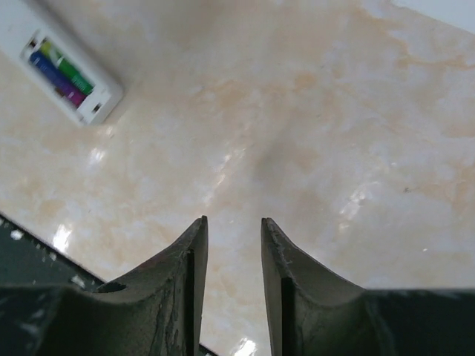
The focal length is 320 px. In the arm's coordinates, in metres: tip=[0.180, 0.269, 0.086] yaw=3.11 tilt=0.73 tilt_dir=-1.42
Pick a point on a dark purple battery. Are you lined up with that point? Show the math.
Dark purple battery: pixel (38, 59)
Spot straight below the gripper: (253, 192)
Error right in the image ≈ -0.140 m
Error up in the image ≈ 0.088 m
Image right, in the arm's axes = (cos(yaw), sin(yaw)) = (cos(3.11), sin(3.11)) = (-1.000, 0.032)
Image up, in the arm's axes = (-sin(yaw), cos(yaw)) = (-0.032, -1.000)
Move = error right × image right + error up × image up = -0.140 × (-1.000, 0.032) + 0.088 × (-0.032, -1.000) = (0.137, -0.092) m
Target = tip + move = (0.180, 0.269) + (0.137, -0.092) = (0.317, 0.177) m
Distance to move = √(0.137² + (-0.092)²) = 0.165 m
Lined up (within 0.02 m)? 0.165 ≥ 0.02, so no
